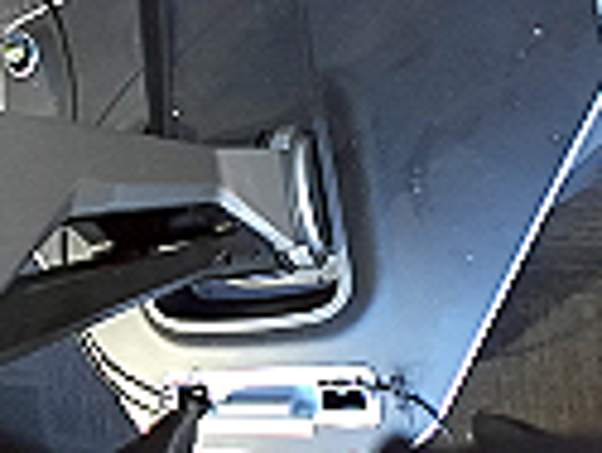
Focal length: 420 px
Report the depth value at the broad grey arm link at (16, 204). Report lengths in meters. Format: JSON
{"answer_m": 0.117}

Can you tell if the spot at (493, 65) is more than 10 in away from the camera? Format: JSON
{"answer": true}

